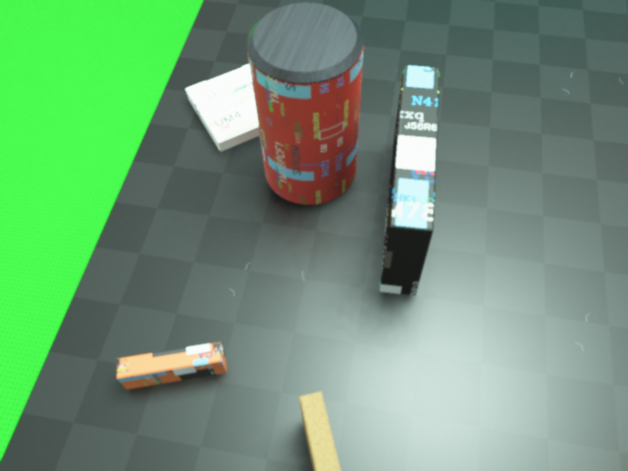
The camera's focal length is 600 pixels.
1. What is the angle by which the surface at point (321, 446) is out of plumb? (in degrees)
90°
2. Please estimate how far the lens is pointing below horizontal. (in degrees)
58°
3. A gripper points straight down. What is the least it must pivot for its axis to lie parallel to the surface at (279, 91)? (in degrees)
0°
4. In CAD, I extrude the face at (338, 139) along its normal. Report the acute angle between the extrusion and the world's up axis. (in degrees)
90°
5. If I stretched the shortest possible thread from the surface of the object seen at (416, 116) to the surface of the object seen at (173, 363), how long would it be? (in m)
0.10 metres
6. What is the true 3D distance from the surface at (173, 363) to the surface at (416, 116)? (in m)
0.20 metres
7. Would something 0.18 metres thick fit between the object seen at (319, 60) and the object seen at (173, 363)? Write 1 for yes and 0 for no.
0
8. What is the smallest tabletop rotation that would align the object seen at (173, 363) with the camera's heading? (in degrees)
83°
